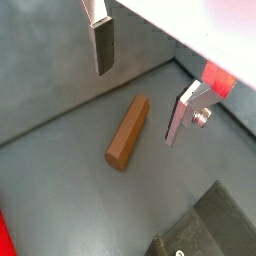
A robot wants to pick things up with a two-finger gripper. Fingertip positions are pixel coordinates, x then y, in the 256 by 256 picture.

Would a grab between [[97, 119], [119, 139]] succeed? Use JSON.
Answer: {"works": false, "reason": "finger_hits_object"}

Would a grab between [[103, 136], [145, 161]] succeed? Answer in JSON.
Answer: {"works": true}

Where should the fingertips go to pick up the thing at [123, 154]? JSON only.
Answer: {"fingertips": [[116, 126], [144, 142]]}

